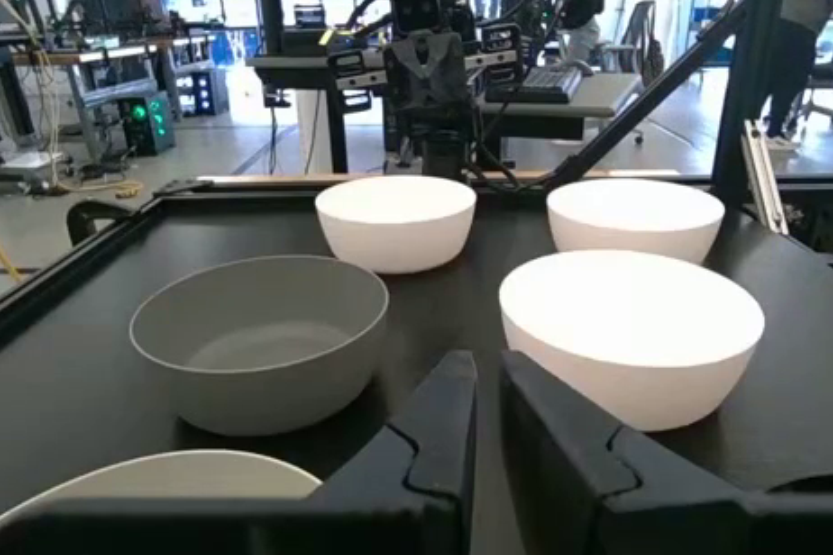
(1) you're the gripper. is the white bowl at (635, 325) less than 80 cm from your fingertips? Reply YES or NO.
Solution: YES
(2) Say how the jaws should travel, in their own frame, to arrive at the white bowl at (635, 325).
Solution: 13.6 cm to the right, 12.1 cm down, 29.2 cm forward
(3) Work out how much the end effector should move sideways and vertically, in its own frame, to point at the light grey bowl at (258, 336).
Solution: 14.2 cm to the left, 13.3 cm down
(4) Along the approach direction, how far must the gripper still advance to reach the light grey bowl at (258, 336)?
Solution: 29.7 cm
